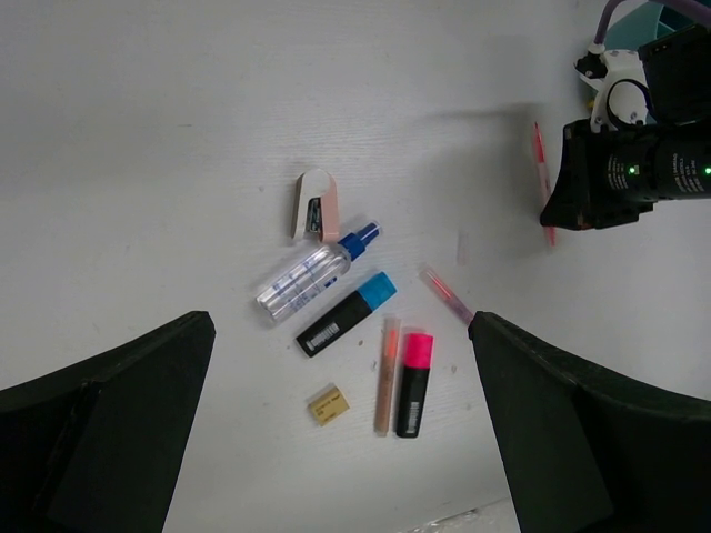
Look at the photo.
<question>What length does the blue-capped highlighter at (x=376, y=291) have?</question>
<answer>0.104 m</answer>
<question>For a two-finger grasp, how wide is the blue-capped highlighter at (x=376, y=291)?</question>
<answer>0.026 m</answer>
<question>How far into the scene is the blue-capped highlighter at (x=376, y=291), counting from the camera?</question>
<answer>0.415 m</answer>
